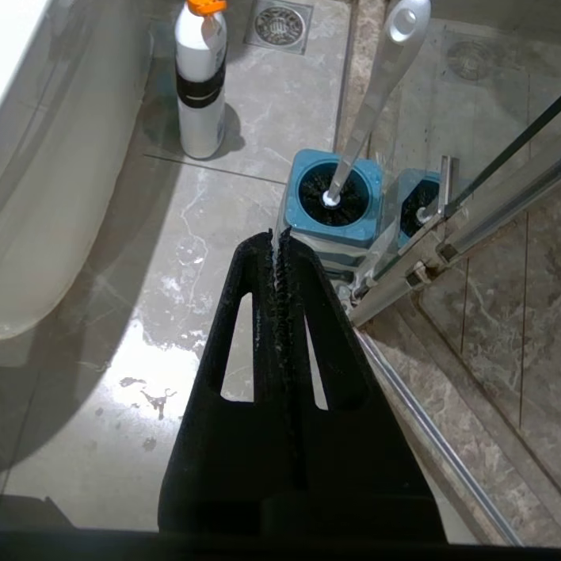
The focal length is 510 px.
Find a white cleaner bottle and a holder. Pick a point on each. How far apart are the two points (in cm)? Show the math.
White cleaner bottle: pixel (200, 77), depth ≈ 58.6 cm
Holder: pixel (333, 201), depth ≈ 56.0 cm
Difference across the image ≈ 20.9 cm
Depth difference = 58.6 − 56.0 = 2.6 cm
Distance = √(difference across the image² + depth difference²) = √(20.9² + 2.6²) = 21.1 cm
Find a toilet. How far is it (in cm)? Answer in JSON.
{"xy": [67, 192], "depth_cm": 62.0}
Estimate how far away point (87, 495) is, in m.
0.624
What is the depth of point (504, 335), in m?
0.683
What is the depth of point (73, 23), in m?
0.381
